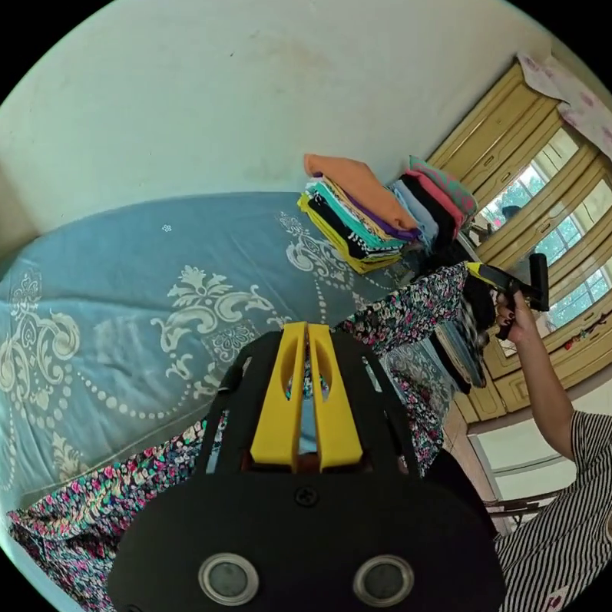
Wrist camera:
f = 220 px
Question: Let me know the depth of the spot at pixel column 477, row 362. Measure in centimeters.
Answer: I'd estimate 58.4 centimeters.

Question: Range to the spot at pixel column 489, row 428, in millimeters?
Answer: 1190 millimeters from the camera.

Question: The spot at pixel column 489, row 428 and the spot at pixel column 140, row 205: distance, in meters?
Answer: That's roughly 2.423 meters.

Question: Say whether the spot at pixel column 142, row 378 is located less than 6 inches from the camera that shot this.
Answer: No.

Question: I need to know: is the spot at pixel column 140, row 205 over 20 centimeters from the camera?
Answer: Yes.

